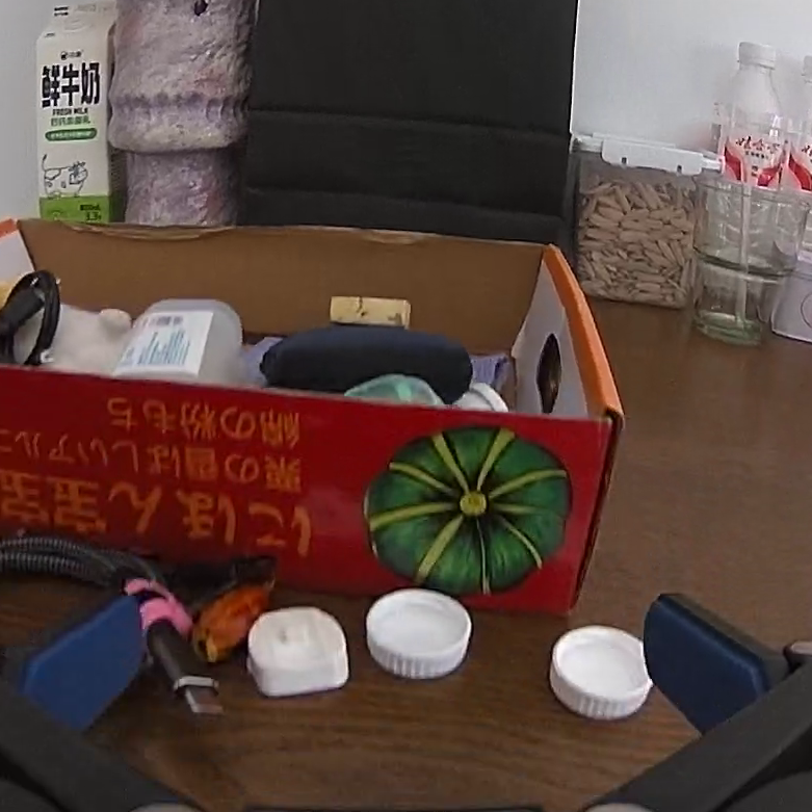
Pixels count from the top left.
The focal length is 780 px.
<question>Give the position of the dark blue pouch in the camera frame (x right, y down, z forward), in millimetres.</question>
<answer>(-11, -19, 266)</answer>
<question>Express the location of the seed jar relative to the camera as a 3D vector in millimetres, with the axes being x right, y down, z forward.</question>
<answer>(185, -143, 571)</answer>
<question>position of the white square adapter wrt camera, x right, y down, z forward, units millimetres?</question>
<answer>(-28, 66, 207)</answer>
